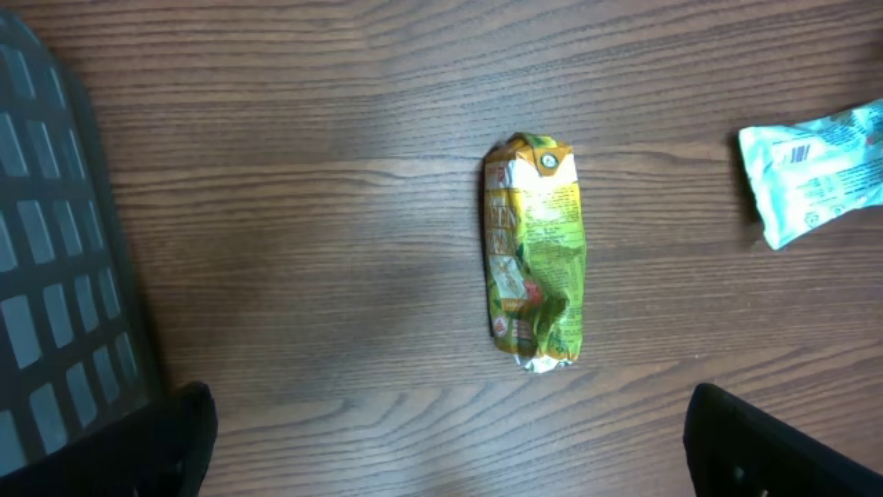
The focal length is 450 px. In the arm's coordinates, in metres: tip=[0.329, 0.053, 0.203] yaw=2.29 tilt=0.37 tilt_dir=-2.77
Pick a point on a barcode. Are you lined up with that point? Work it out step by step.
Barcode: at (802, 151)
Going straight down, the gripper lands at: (402, 265)
Offset right in the picture: about 0.277 m
Offset up in the picture: about 0.079 m
Picture right, in the arm's axes = (cos(yaw), sin(yaw)) = (cos(2.29), sin(2.29)) = (-0.659, 0.752)
Picture up, in the arm's axes = (-sin(yaw), cos(yaw)) = (-0.752, -0.659)
Move = offset right * picture right + offset up * picture up = 0.277 * (-0.659, 0.752) + 0.079 * (-0.752, -0.659) = (-0.242, 0.156) m
Target = tip + move = (0.329, 0.053) + (-0.242, 0.156) = (0.087, 0.209) m
Distance to move = sqrt((-0.242)^2 + 0.156^2) = 0.288 m
Lined up (within 0.02 m)? 0.288 >= 0.02, so no
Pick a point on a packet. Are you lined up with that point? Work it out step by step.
Packet: at (534, 235)
Going straight down, the gripper lands at: (402, 265)
Offset right in the picture: about 0.074 m
Offset up in the picture: about 0.023 m
Picture right, in the arm's axes = (cos(yaw), sin(yaw)) = (cos(2.29), sin(2.29)) = (-0.659, 0.752)
Picture up, in the arm's axes = (-sin(yaw), cos(yaw)) = (-0.752, -0.659)
Move = offset right * picture right + offset up * picture up = 0.074 * (-0.659, 0.752) + 0.023 * (-0.752, -0.659) = (-0.066, 0.040) m
Target = tip + move = (0.329, 0.053) + (-0.066, 0.040) = (0.263, 0.093) m
Distance to move = sqrt((-0.066)^2 + 0.040^2) = 0.077 m
Lined up (within 0.02 m)? 0.077 >= 0.02, so no
